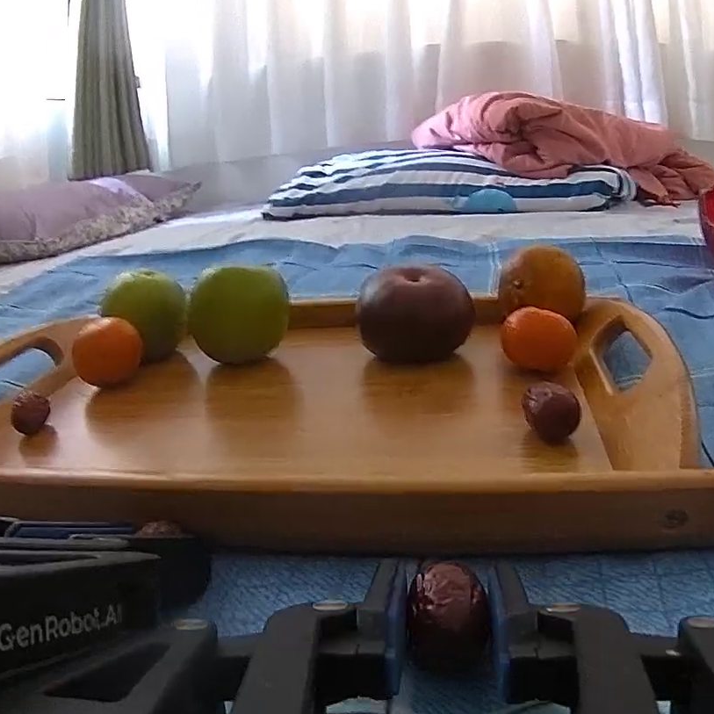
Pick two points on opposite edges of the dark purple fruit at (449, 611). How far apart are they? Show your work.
Physical size: about 2.4 cm
Edges: (449, 562), (449, 674)
Apparent size = 674 - 562 = 112 px
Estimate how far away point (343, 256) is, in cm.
67.1
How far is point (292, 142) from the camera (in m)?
1.66
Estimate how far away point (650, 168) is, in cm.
139.9
